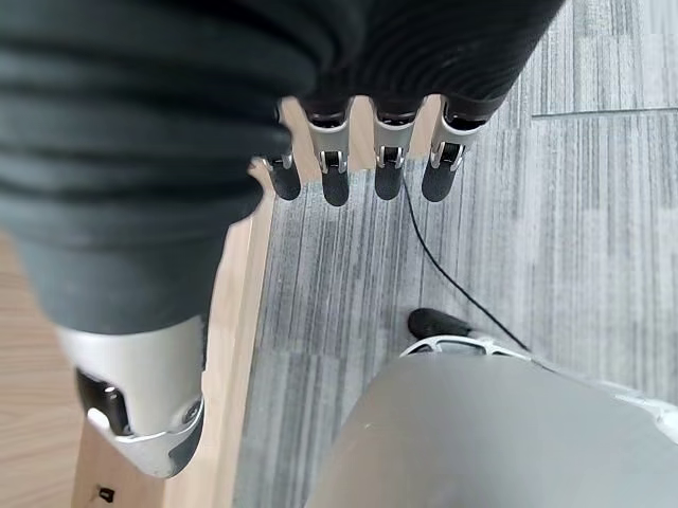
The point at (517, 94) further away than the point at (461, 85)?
yes
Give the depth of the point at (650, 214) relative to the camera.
around 54.1cm
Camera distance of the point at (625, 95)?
around 58.1cm
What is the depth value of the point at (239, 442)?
around 68.9cm
